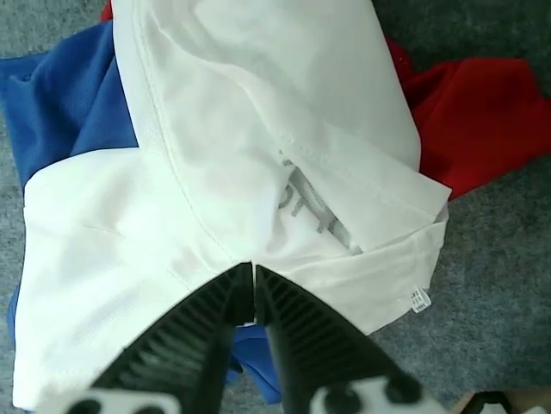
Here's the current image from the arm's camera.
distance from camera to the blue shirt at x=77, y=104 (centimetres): 19.6
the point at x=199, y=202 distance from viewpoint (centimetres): 18.3
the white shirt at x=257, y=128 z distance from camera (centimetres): 17.9
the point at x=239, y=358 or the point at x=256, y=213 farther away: point at x=239, y=358
